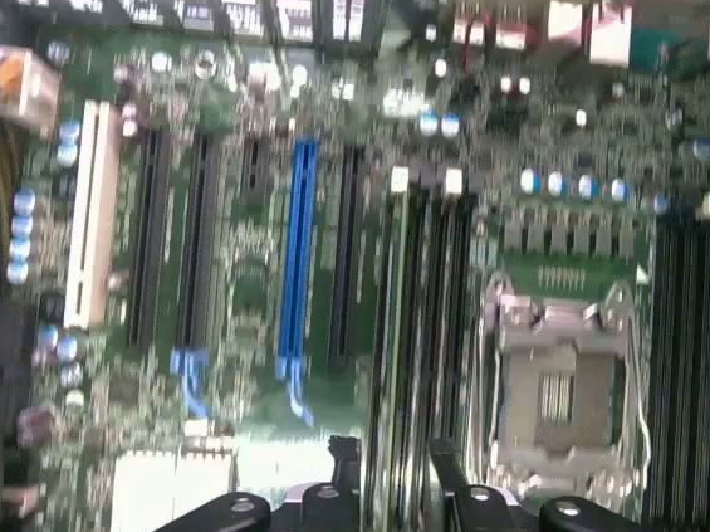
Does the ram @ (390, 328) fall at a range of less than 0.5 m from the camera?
yes

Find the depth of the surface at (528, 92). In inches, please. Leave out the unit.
8.6

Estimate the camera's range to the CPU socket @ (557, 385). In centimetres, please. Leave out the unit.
21.3

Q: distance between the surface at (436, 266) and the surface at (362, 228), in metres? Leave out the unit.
0.036

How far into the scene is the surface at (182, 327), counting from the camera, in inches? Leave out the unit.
7.9

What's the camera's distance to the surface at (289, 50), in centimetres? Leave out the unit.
21.6

